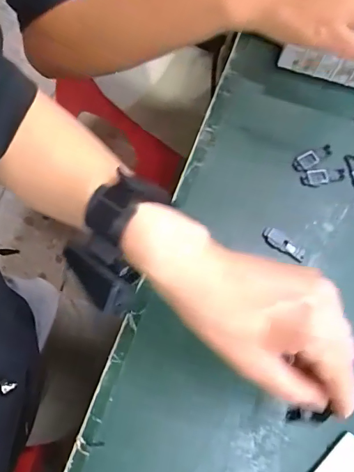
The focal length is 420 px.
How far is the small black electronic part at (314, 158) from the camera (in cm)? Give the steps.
Edges: (292, 166), (331, 153)
True size ≈ 3.9 cm
Size in the image = √((331 − 292)² + (166 − 153)²) = 41 px
Distance from the camera = focal length × true size ÷ size in the image = 420 × 3.9 ÷ 41 = 40.0 cm
